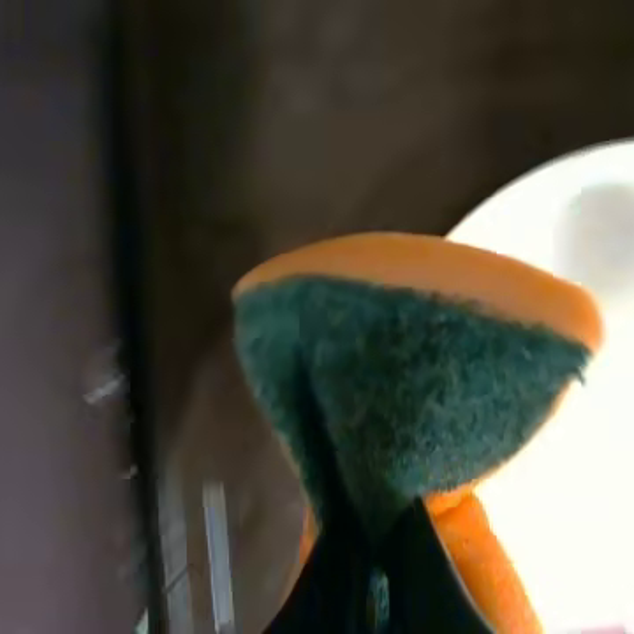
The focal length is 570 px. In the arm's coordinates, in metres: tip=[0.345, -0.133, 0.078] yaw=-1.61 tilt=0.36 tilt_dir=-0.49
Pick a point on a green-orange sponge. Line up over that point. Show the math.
Green-orange sponge: pixel (411, 381)
Where the gripper would land: (338, 392)
Error right in the image ≈ 0.004 m
Error up in the image ≈ 0.025 m
Image right, in the arm's axes = (cos(yaw), sin(yaw)) = (cos(-1.61), sin(-1.61)) = (-0.039, -0.999)
Image up, in the arm's axes = (-sin(yaw), cos(yaw)) = (0.999, -0.039)
Move = error right × image right + error up × image up = 0.004 × (-0.039, -0.999) + 0.025 × (0.999, -0.039) = (0.025, -0.005) m
Goal = tip + move = (0.345, -0.133) + (0.025, -0.005) = (0.370, -0.138) m
Length of the move = √(0.025² + (-0.005)²) = 0.025 m
Lined up before moving (within 0.02 m)? 0.025 ≥ 0.02, so no
